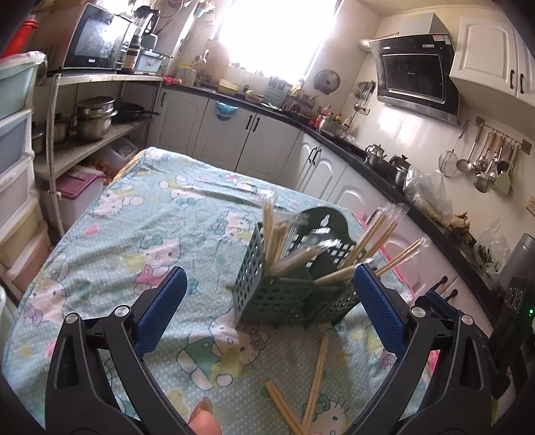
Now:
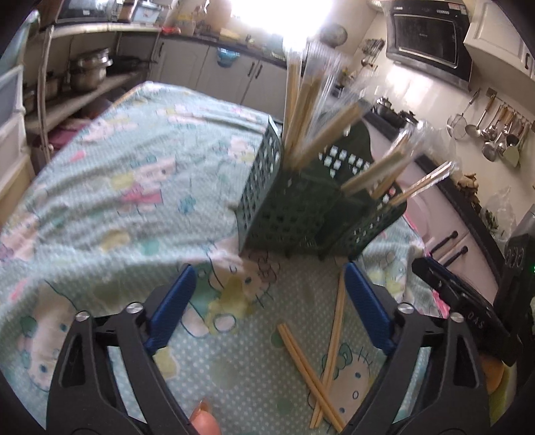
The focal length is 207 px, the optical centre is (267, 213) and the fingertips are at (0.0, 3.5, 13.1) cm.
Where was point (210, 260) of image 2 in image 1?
[212, 334]
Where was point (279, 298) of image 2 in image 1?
[267, 362]
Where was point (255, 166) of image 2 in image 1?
[246, 261]
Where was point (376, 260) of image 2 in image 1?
[358, 321]
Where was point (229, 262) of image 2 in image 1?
[227, 336]
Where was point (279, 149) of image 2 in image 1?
[261, 260]
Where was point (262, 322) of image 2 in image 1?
[253, 380]
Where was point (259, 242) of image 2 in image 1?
[251, 319]
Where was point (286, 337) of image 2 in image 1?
[272, 391]
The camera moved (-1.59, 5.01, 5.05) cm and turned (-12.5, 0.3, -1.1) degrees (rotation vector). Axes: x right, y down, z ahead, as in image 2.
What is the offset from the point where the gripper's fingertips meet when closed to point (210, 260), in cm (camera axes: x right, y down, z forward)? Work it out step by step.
Match in image 1: (212, 334)
Lens distortion: too large to triangulate
Depth: about 17.9 cm
Right of the camera: about -5.2 cm
Down from the camera: about 4.2 cm
Offset = (right, down, depth) - fingertips = (-5.2, 4.2, 17.9) - (0.0, 3.5, 13.1) = (-5.2, 0.7, 4.8) cm
Between the fingers? no
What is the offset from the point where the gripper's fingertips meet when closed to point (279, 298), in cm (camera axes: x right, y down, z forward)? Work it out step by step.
Match in image 1: (267, 362)
Lens distortion: too large to triangulate
Depth: about 19.1 cm
Right of the camera: about 1.2 cm
Down from the camera: about 8.4 cm
Offset = (right, down, depth) - fingertips = (1.2, 8.4, 19.1) - (0.0, 3.5, 13.1) = (1.2, 4.9, 6.0) cm
Between the fingers? no
